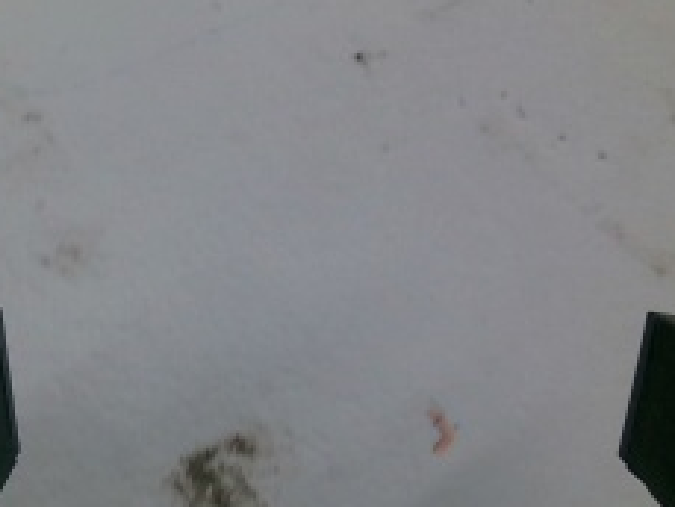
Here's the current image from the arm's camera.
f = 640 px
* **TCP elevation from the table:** 4.7 cm
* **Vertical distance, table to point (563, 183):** 0.0 cm
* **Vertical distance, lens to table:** 14.7 cm
